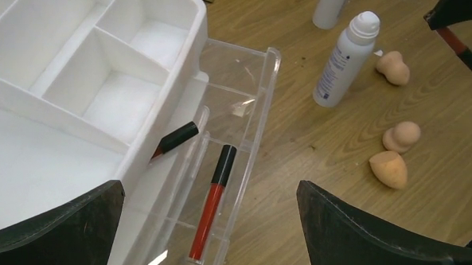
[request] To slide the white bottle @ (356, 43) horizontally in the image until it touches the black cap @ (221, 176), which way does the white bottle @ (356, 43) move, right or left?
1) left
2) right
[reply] 1
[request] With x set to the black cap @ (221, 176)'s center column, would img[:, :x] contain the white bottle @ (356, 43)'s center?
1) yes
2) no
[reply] 2
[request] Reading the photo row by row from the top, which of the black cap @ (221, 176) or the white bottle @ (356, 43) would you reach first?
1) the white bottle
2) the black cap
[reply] 1
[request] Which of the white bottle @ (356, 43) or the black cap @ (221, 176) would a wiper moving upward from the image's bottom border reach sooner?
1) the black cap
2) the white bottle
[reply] 1
